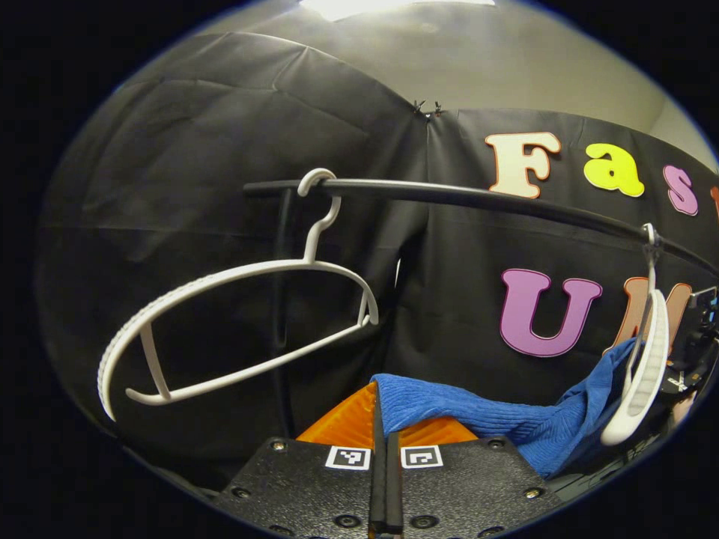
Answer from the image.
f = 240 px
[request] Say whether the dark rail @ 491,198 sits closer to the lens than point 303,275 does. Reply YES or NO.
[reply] YES
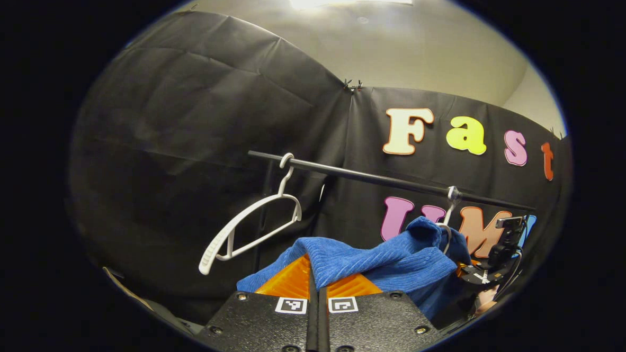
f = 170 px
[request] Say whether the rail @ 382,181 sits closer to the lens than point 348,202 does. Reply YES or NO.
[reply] YES
